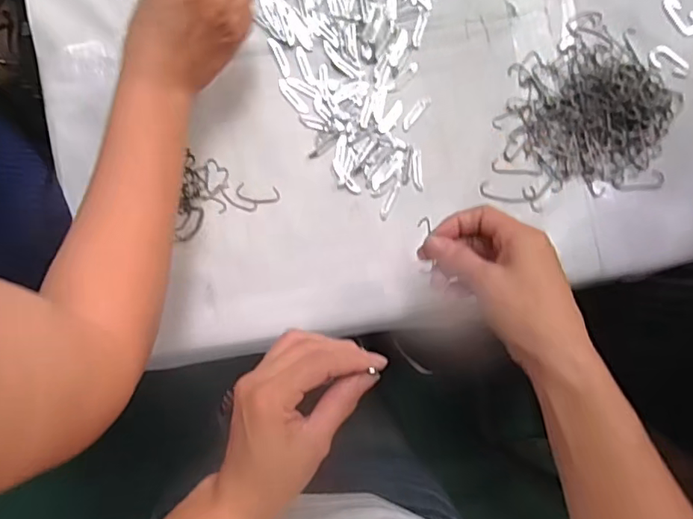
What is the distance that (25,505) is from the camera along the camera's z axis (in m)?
1.105

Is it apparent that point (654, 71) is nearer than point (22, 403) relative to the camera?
No

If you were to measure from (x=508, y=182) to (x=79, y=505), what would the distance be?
3.871 feet

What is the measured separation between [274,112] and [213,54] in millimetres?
98

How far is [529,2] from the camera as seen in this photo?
1.658 ft

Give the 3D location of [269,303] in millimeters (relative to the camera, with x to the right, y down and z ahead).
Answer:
(-68, 38, 458)

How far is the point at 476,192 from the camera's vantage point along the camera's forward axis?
0.485m

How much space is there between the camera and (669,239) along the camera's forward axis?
50.9cm

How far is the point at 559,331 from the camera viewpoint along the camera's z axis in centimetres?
32.9

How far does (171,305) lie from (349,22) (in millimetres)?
290

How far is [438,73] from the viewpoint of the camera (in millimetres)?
487

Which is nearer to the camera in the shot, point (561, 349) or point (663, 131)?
point (561, 349)

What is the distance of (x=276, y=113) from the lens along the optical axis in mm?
464

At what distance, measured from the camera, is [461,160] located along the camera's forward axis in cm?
48.8

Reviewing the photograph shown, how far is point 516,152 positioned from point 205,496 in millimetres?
376

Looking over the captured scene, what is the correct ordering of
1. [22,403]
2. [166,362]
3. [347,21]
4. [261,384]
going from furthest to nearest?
[347,21] → [166,362] → [261,384] → [22,403]

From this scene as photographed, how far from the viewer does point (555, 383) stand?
32.7 centimetres

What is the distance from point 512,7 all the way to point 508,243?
0.858ft

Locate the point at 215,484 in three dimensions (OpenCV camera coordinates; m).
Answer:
(-0.082, 0.138, 0.323)

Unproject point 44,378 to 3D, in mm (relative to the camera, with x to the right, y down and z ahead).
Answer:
(-134, 53, 223)

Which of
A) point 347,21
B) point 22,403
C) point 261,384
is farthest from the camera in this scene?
point 347,21

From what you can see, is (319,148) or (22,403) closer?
(22,403)

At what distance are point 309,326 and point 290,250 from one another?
0.068 meters
